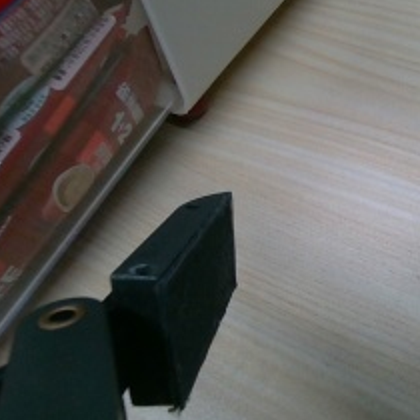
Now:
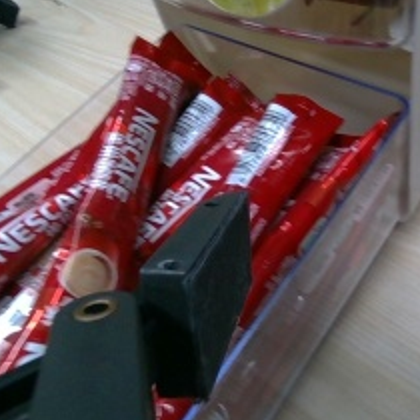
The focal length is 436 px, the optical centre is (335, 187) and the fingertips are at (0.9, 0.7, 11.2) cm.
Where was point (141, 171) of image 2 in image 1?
out of view
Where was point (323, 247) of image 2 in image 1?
out of view
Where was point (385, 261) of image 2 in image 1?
[164, 163]
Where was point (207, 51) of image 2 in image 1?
out of view
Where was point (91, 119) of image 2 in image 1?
out of view
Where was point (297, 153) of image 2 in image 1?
out of view
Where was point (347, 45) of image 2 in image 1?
out of view
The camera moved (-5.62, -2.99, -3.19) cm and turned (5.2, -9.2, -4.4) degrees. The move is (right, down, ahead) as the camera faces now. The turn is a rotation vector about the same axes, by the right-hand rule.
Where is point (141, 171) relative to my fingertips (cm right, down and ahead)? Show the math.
In image 1: out of view, so can't triangulate
Depth ≈ 14.2 cm
Right of the camera = (x - centre x) × depth / focal length = (141 - 335) × 14.2 / 436 = -6.3 cm
Down from the camera = (y - centre y) × depth / focal length = (171 - 187) × 14.2 / 436 = -0.5 cm
Offset = (right, down, depth) - fingertips = (-6.3, -0.5, 14.2) - (0.9, 0.7, 11.2) = (-7.2, -1.2, 3.0) cm
If I closed now, would that point be between the fingertips? no
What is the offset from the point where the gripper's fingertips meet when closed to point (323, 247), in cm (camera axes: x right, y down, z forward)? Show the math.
In image 1: out of view, so can't triangulate
Depth ≈ 13.3 cm
Right of the camera = (x - centre x) × depth / focal length = (323 - 335) × 13.3 / 436 = -0.4 cm
Down from the camera = (y - centre y) × depth / focal length = (247 - 187) × 13.3 / 436 = 1.8 cm
Offset = (right, down, depth) - fingertips = (-0.4, 1.8, 13.3) - (0.9, 0.7, 11.2) = (-1.3, 1.1, 2.1) cm
If I closed now, would that point be between the fingertips? no
